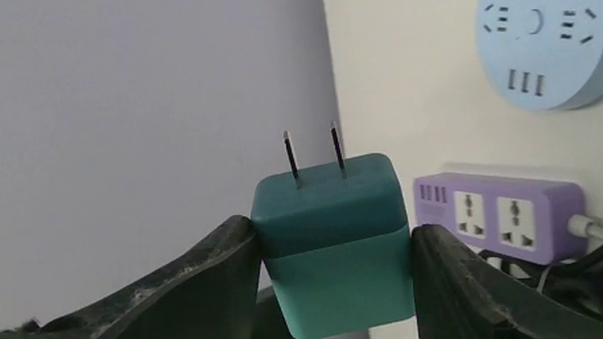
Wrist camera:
Would `dist(the teal plug at pixel <330, 220>) > dist(the round blue socket hub at pixel <562, 12>)` evaluate to true, with dist measured from the camera?
(a) yes
(b) no
=> (b) no
Seen from the camera, does reaching the round blue socket hub at pixel <562, 12> from its left put the hand between the teal plug at pixel <330, 220> and the round blue socket hub at pixel <562, 12>?
(a) yes
(b) no
=> (a) yes
When the teal plug at pixel <330, 220> is pulled away from the purple power strip at pixel <512, 216>, which side of the teal plug at pixel <330, 220> goes last, right or left?
(a) right
(b) left
=> (a) right
Suppose a robot drags the purple power strip at pixel <512, 216> a little to the right. Relative to the image, is that away from the centre or toward the centre?
(a) away from the centre
(b) toward the centre
=> (a) away from the centre
If you swept your eyes down from the top edge of the picture, which of the round blue socket hub at pixel <562, 12> or the teal plug at pixel <330, 220> would you come to first?
(a) the teal plug
(b) the round blue socket hub
=> (b) the round blue socket hub
If the teal plug at pixel <330, 220> gets picked up only if it is not closer to the camera than the purple power strip at pixel <512, 216>, does the teal plug at pixel <330, 220> get picked up?
(a) yes
(b) no
=> (b) no
